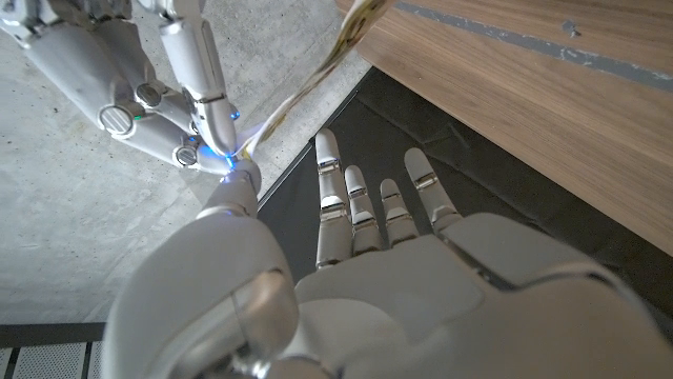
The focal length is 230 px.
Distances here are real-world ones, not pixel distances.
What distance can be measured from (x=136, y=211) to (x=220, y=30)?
625 mm

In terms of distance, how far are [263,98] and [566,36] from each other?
2.399 feet

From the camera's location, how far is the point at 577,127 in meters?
0.334

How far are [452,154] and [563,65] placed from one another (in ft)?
0.975

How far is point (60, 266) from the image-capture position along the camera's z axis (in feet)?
2.665

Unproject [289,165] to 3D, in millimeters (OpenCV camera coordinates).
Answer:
(-167, -109, 932)

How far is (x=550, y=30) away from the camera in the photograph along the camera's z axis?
27.6 cm

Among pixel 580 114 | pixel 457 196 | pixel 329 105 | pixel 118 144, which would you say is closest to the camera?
pixel 580 114

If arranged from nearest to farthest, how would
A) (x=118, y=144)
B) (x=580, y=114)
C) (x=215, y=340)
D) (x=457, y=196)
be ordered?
(x=215, y=340) < (x=580, y=114) < (x=457, y=196) < (x=118, y=144)

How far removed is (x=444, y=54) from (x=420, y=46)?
72mm

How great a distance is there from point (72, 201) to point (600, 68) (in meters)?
1.185

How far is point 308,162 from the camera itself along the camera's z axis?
0.878m

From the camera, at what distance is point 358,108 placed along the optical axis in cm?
83.2

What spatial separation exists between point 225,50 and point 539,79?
0.716 m

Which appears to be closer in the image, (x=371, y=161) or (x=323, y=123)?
(x=371, y=161)

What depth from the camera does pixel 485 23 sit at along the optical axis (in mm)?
341

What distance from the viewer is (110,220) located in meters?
0.795

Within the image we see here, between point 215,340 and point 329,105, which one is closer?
point 215,340

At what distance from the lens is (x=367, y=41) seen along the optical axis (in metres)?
0.717

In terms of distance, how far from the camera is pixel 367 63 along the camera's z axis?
87.2 cm

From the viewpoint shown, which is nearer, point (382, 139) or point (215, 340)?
point (215, 340)

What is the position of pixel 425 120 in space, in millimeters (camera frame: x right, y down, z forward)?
(265, -195, 662)

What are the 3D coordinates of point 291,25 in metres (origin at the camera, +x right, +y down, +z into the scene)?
(-0.119, -0.466, 0.699)
